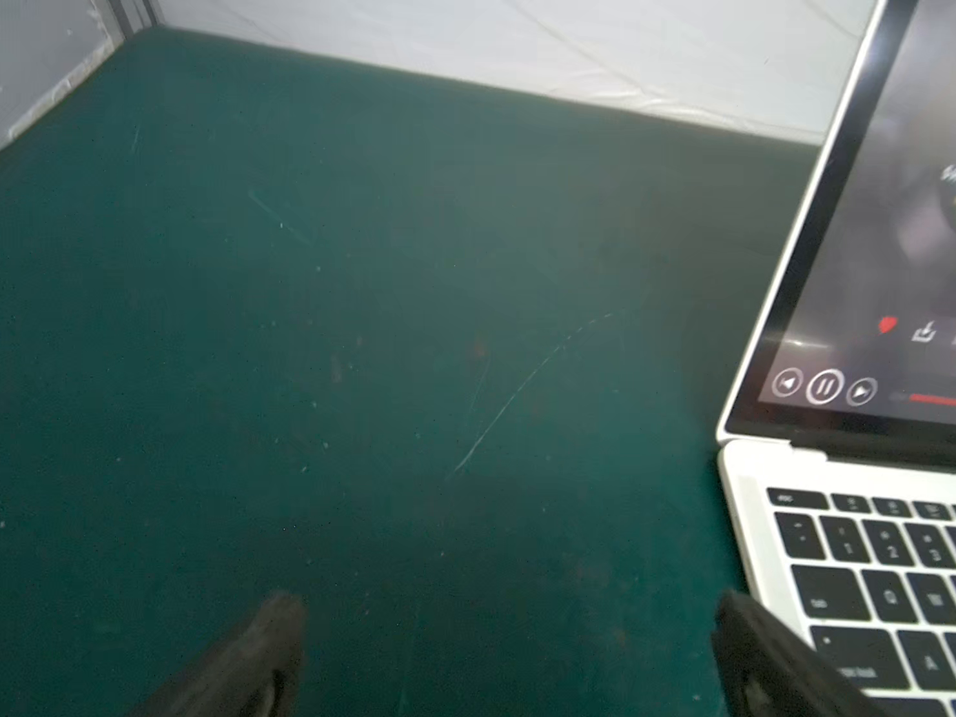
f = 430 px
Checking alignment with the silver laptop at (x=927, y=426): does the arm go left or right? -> Right, that's it.
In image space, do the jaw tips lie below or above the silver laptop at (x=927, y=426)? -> The jaw tips appear below the silver laptop at (x=927, y=426) in the camera image.
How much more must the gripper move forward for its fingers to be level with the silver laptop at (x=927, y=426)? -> 0.087 metres ahead.
